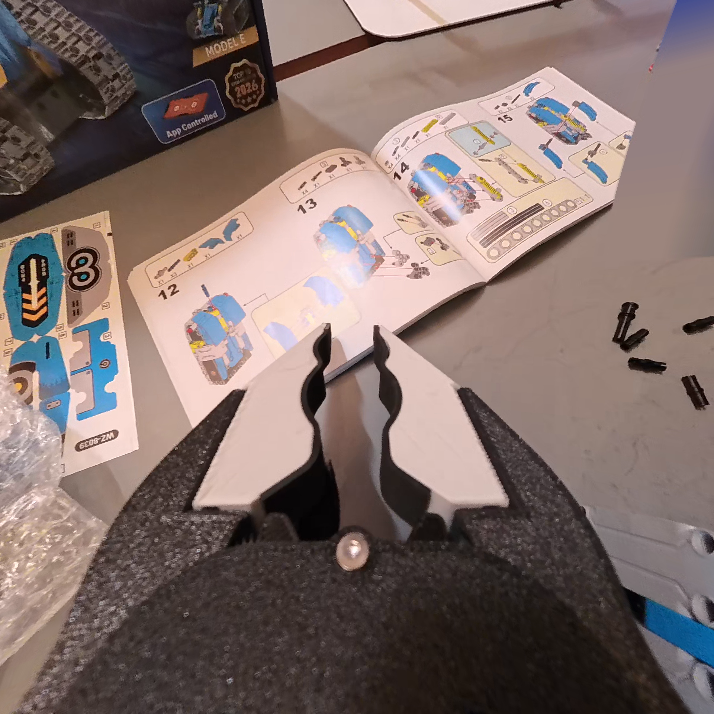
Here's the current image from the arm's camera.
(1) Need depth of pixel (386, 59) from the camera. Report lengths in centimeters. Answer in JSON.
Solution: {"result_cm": 25.9}
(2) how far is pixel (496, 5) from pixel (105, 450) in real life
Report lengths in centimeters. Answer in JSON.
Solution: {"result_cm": 46.9}
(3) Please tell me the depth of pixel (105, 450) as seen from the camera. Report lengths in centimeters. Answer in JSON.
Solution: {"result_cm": 15.3}
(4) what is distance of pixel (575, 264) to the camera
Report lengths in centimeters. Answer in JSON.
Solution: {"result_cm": 18.6}
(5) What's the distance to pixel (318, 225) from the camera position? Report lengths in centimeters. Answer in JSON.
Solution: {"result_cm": 17.9}
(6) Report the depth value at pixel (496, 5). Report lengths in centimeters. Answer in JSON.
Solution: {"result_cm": 27.6}
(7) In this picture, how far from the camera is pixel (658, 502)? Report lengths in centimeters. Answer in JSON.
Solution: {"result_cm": 14.1}
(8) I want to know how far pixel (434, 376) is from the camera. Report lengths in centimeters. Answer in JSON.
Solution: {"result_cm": 10.0}
